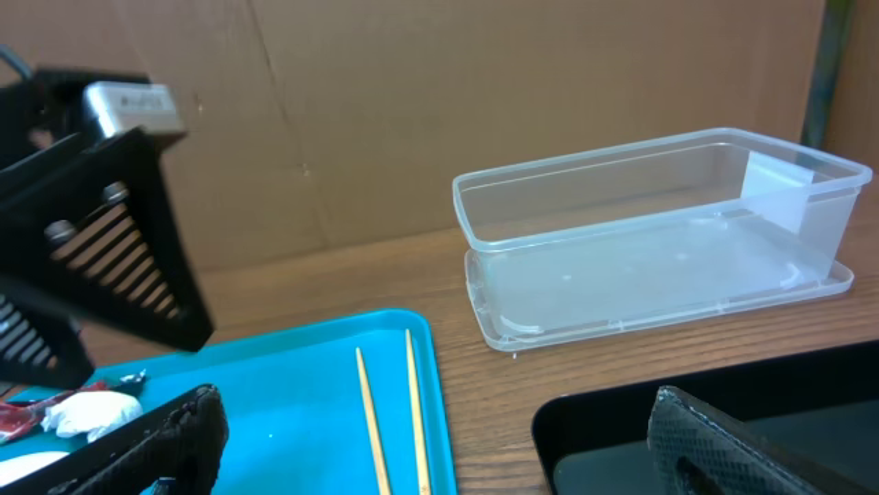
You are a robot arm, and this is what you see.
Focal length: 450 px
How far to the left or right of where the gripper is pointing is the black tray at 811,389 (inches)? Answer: right: 9.1
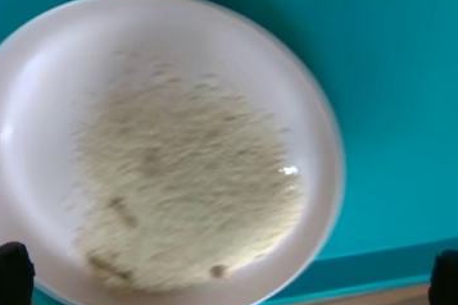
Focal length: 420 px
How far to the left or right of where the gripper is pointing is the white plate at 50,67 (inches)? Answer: left: 3.3
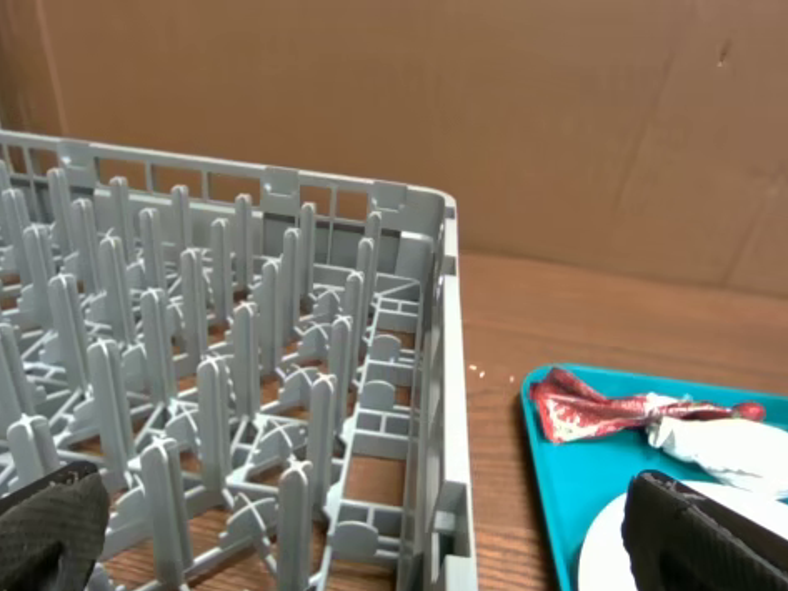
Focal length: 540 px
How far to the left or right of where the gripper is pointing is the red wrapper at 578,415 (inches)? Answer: right: 5.5
